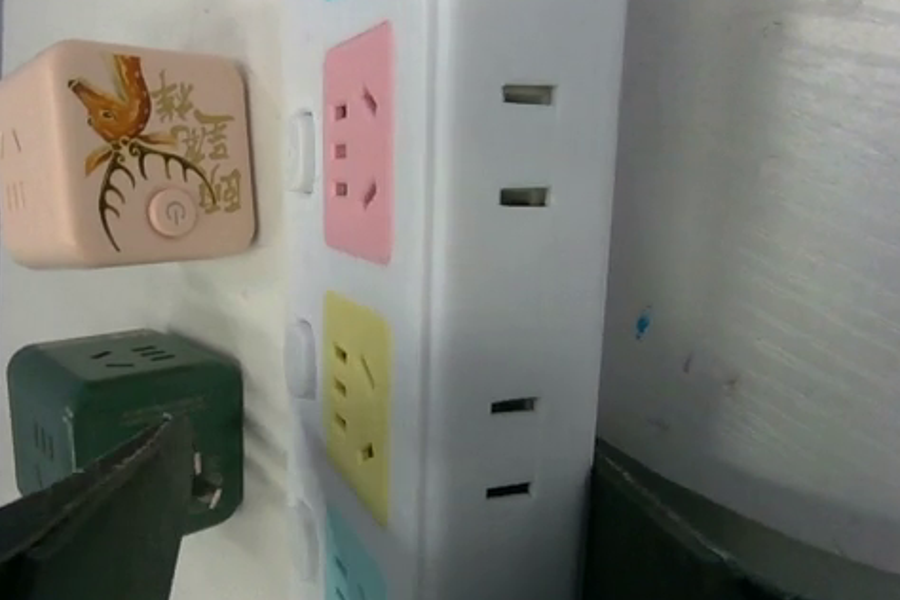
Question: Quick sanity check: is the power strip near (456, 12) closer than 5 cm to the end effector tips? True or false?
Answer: False.

